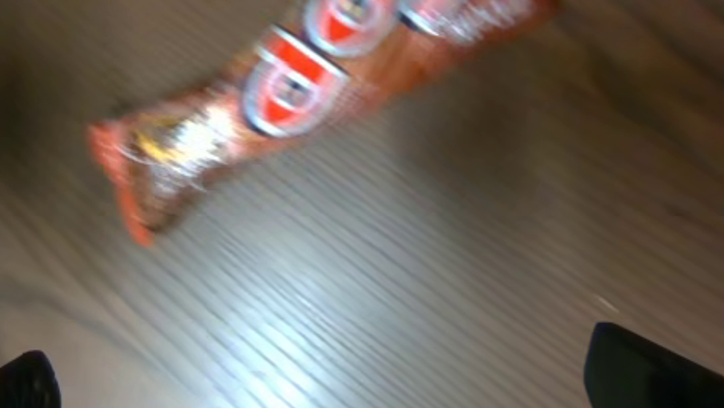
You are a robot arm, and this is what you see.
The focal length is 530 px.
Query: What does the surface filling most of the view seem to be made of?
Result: Wood, or a wood-look material
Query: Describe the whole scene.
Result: A blurry close-up shows a shiny reddish-brown wrapper with red, white and dark lettering near the top, lying on a brown wood-grain surface. Light reflects off the surface towards the bottom. Dark gripper tips poke in at the lower left and lower right corners.
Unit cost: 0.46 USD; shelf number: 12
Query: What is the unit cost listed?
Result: The listed unit cost is 0.46 USD.
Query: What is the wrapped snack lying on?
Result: The wrapped snack is lying on a brown wood-grain surface.
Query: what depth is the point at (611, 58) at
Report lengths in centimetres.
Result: 16.9
